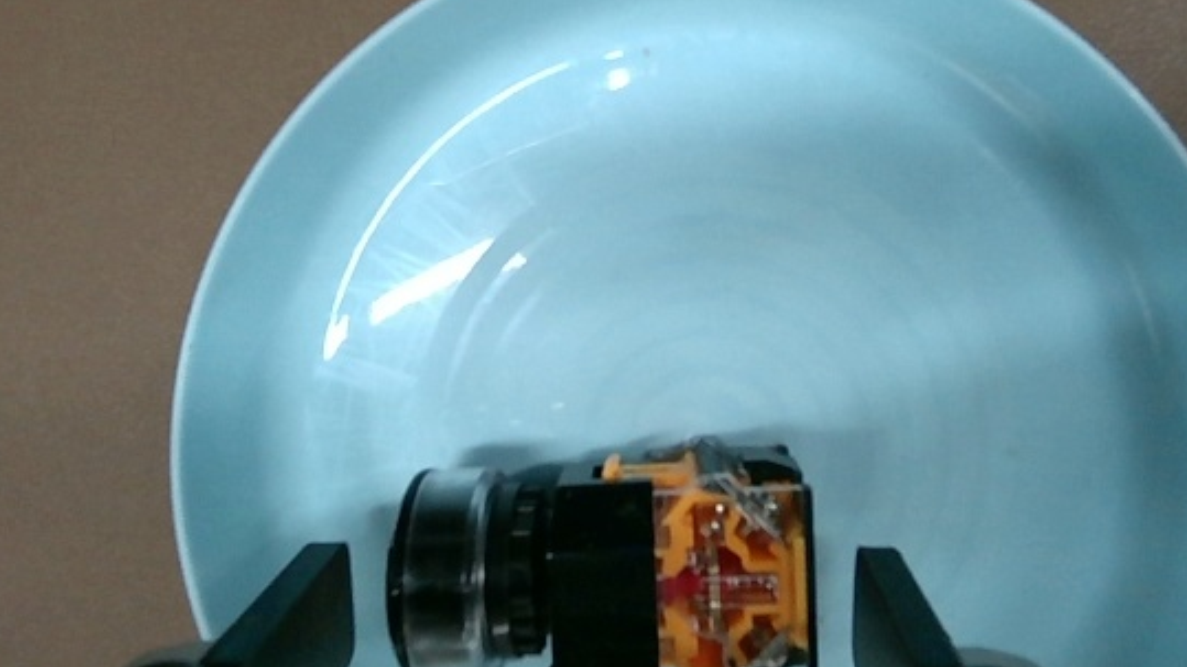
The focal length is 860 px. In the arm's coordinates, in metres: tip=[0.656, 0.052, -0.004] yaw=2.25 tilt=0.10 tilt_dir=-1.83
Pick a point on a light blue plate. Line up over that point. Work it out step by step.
Light blue plate: at (685, 175)
Spot straight below the gripper: (603, 593)
Gap right in the image ≈ 0.018 m
Gap up in the image ≈ 0.079 m
Image right, in the arm's axes = (cos(yaw), sin(yaw)) = (cos(2.25), sin(2.25)) = (-0.628, 0.778)
Image up, in the arm's axes = (-sin(yaw), cos(yaw)) = (-0.778, -0.628)
Move = gap right × image right + gap up × image up = 0.018 × (-0.628, 0.778) + 0.079 × (-0.778, -0.628) = (-0.073, -0.036) m
Target = tip + move = (0.656, 0.052) + (-0.073, -0.036) = (0.583, 0.016) m
Length of the move = √((-0.073)² + (-0.036)²) = 0.081 m
Lined up before moving (within 0.02 m)? 0.081 ≥ 0.02, so no
